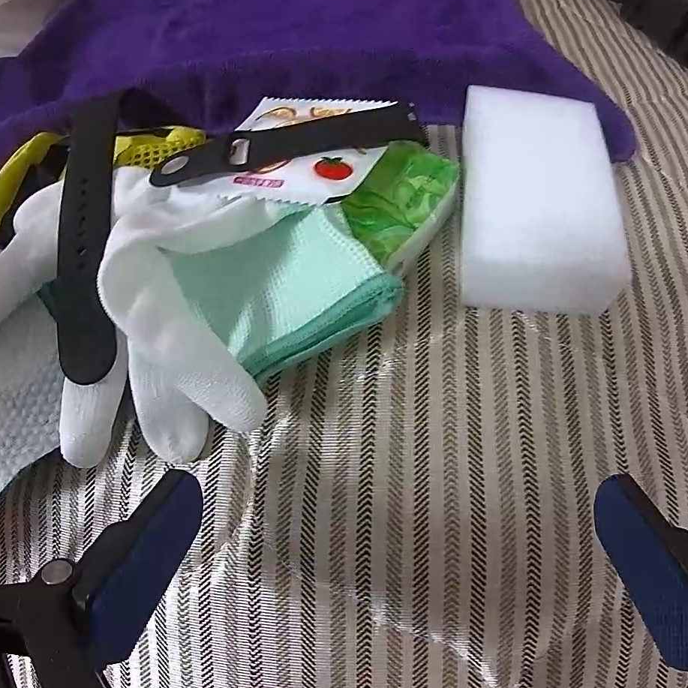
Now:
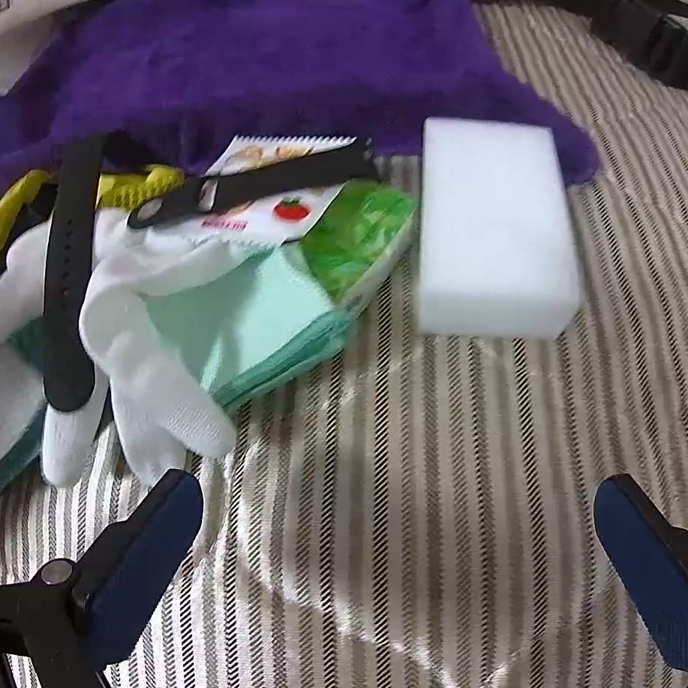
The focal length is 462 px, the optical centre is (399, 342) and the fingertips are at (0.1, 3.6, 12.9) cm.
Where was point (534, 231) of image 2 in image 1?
[582, 203]
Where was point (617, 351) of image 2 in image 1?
[658, 332]
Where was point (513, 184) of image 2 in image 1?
[560, 155]
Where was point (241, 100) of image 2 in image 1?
[270, 61]
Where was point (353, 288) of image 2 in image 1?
[397, 253]
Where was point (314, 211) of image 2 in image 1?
[358, 171]
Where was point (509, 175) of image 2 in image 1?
[555, 144]
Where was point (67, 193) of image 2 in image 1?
[80, 152]
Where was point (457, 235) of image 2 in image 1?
[504, 203]
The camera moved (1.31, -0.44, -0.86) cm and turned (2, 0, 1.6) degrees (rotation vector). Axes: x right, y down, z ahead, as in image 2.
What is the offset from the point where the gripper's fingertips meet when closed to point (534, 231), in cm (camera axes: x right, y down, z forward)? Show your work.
Same point in image 1: (582, 203)
Lens distortion: too large to triangulate
Depth: about 14.1 cm
Right of the camera: about 4.3 cm
Down from the camera: about -3.6 cm
Offset = (right, down, depth) - fingertips = (4.3, -3.6, 14.1) - (0.1, 3.6, 12.9) = (4.2, -7.2, 1.2) cm
Between the fingers? no
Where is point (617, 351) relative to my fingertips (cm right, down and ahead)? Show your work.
Same point in image 1: (658, 332)
Lens distortion: too large to triangulate
Depth: about 15.7 cm
Right of the camera: about 8.0 cm
Down from the camera: about 0.3 cm
Offset = (right, down, depth) - fingertips = (8.0, 0.3, 15.7) - (0.1, 3.6, 12.9) = (7.9, -3.3, 2.8) cm
Between the fingers? no
